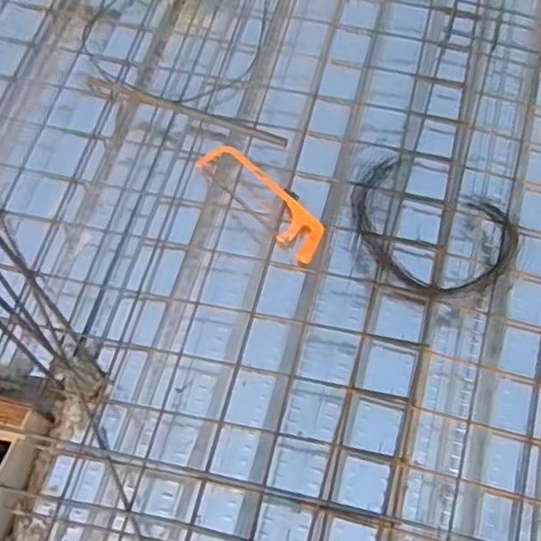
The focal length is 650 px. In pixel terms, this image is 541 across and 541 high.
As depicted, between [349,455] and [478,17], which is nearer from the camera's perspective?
[349,455]

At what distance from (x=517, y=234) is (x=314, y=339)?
64.7cm

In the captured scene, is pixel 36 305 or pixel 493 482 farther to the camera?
pixel 36 305

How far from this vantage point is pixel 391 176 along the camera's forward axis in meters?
1.953

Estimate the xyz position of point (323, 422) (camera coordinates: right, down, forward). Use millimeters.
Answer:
(135, 385, 1619)

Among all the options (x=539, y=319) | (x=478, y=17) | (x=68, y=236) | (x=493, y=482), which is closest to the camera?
(x=493, y=482)

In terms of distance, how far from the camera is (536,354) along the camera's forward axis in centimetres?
166.3

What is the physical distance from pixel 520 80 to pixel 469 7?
1.110 feet

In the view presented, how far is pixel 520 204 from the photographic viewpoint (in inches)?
75.65

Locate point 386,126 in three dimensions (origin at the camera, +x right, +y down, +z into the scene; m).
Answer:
(0.373, -0.451, 2.093)

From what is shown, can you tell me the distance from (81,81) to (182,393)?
3.568 feet

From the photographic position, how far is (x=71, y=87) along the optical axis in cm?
219.4

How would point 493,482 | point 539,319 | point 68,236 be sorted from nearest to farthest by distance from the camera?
point 493,482, point 539,319, point 68,236

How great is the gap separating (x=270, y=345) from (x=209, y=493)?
1.308 ft

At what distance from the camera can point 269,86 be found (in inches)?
85.53

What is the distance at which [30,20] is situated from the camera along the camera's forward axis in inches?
92.51

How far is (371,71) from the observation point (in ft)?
7.184

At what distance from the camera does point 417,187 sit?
1.936m

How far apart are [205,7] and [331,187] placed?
0.877 meters

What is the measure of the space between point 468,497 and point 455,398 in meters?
0.280

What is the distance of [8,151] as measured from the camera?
2.112 m

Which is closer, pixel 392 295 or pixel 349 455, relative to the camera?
pixel 349 455

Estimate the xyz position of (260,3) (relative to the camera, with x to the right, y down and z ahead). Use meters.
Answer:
(-0.024, -0.903, 2.356)
